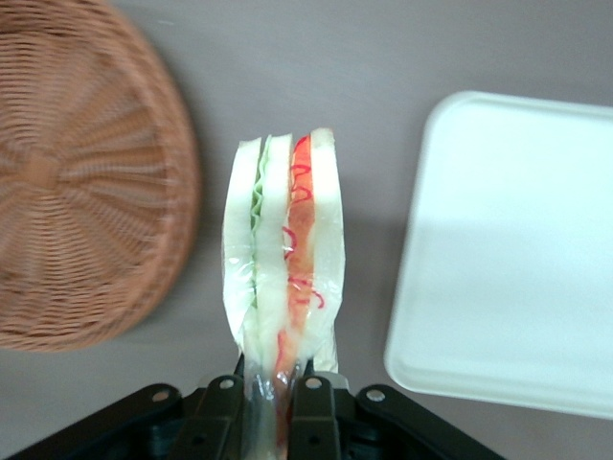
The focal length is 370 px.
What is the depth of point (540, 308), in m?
0.331
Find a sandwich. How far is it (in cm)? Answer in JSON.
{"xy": [283, 260], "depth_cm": 13.7}
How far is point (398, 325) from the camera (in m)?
0.341
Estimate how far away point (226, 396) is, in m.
0.110
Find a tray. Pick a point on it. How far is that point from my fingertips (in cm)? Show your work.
Where the fingertips would meet: pixel (281, 354), depth ≈ 16.3 cm
Tray: pixel (517, 249), depth ≈ 32.1 cm
Ahead = object depth - fingertip depth = 32.1 - 16.3 = 15.8 cm
Right of the fingertips ≈ 19.3 cm
Down from the fingertips ≈ -4.0 cm
Straight-line distance = sqrt(ahead^2 + right^2 + down^2) = sqrt(15.8^2 + 19.3^2 + (-4.0)^2) = 25.3 cm
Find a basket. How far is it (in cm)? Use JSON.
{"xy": [81, 192], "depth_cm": 31.6}
